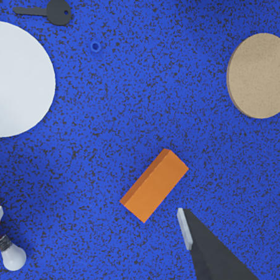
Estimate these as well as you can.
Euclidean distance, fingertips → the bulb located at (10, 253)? about 145 millimetres
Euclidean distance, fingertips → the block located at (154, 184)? about 151 millimetres
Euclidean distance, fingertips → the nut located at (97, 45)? about 177 millimetres
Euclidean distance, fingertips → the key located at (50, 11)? about 191 millimetres
